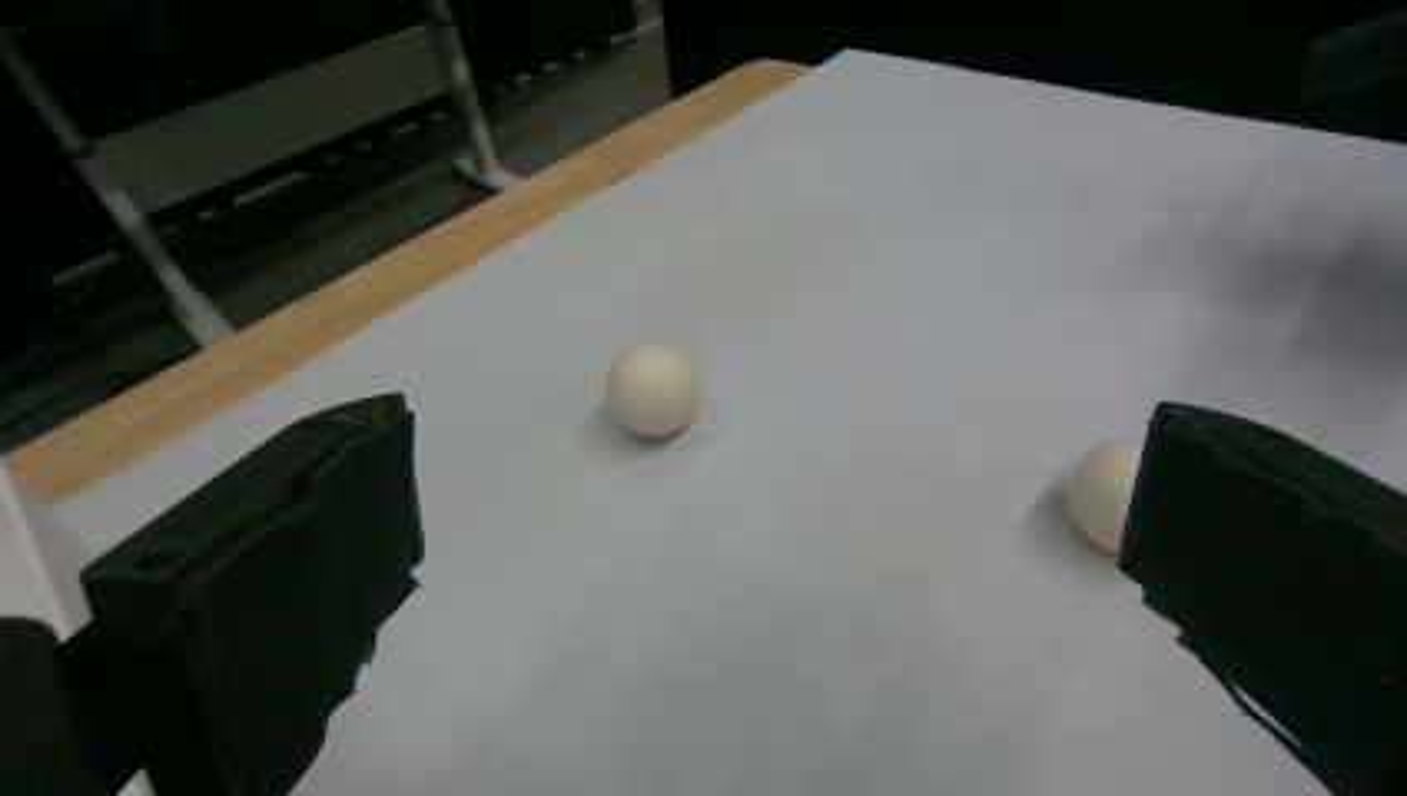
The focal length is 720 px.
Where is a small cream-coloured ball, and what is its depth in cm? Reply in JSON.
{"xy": [652, 383], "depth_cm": 29.1}
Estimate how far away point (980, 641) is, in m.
0.23
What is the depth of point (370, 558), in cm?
7.7
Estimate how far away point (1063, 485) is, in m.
0.28
